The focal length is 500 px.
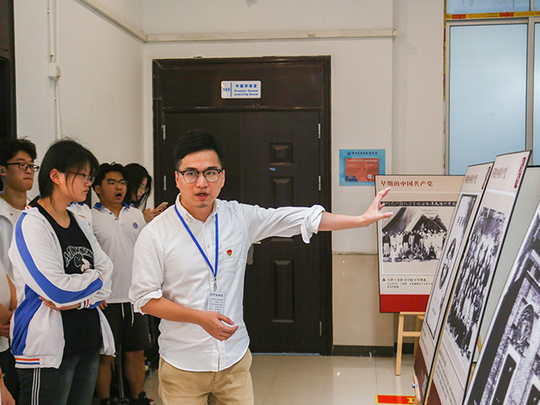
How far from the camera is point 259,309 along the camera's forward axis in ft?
14.8

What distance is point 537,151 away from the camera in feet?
14.5

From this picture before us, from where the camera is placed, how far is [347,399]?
350cm

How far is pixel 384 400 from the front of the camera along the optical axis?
3467 millimetres

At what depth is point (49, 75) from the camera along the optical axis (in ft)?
9.89

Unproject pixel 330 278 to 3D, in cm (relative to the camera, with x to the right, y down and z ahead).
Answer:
(54, 67, 446)

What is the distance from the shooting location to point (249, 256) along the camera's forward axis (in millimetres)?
4417

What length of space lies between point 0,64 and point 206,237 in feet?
5.49

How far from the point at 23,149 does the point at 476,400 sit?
2.22m

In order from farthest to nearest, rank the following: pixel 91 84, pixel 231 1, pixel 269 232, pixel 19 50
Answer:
pixel 231 1 > pixel 91 84 > pixel 19 50 > pixel 269 232

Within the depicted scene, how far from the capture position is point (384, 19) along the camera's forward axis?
14.3ft

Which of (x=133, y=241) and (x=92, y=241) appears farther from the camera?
(x=133, y=241)

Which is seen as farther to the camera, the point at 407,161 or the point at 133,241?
the point at 407,161

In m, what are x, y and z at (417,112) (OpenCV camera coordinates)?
(1.30, -0.79, 4.46)

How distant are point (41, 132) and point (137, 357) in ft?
4.86

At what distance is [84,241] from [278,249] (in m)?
2.50

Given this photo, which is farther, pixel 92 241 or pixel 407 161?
pixel 407 161

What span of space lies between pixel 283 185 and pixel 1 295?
2.73 meters

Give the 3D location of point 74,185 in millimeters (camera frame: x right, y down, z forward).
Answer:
(-807, -68, 2068)

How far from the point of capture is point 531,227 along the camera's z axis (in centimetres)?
102

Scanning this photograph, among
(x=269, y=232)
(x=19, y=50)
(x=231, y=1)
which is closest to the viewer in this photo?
(x=269, y=232)

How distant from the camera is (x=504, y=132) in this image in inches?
176

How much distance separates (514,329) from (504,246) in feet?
2.44
